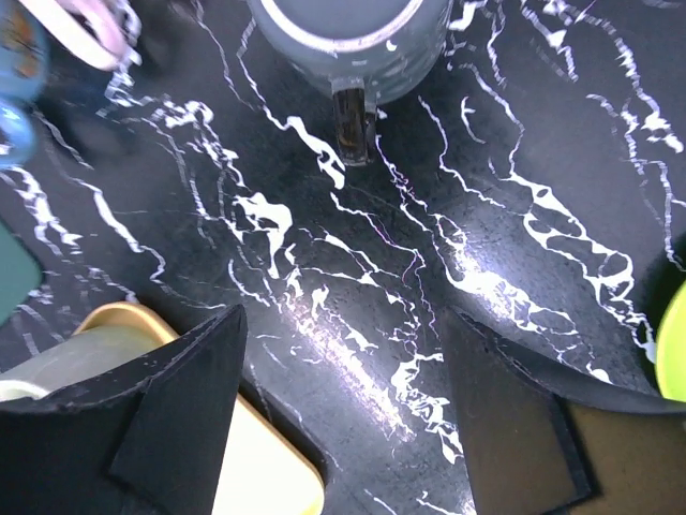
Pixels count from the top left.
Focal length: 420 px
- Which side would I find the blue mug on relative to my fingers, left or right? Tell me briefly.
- Going by the photo, left.
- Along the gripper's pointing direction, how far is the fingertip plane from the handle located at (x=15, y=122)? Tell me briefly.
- 5.8 inches or so.
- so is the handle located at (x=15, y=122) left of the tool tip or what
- yes
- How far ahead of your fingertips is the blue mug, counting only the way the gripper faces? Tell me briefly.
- Close to 7.2 inches.
